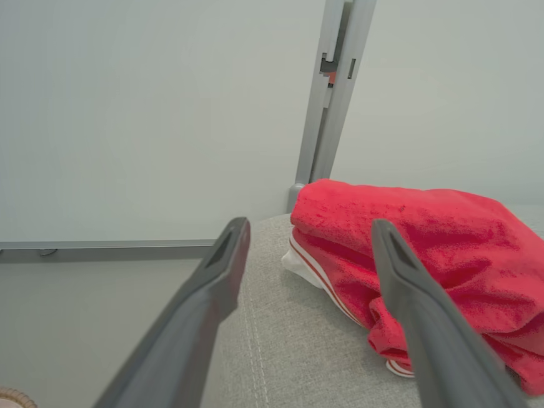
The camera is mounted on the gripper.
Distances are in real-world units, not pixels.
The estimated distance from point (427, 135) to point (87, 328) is 78 cm.
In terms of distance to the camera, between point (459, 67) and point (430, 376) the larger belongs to point (459, 67).
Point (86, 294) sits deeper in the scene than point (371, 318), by 43 cm.
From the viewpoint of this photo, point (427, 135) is 63 cm away.
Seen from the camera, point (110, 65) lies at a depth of 49 cm.
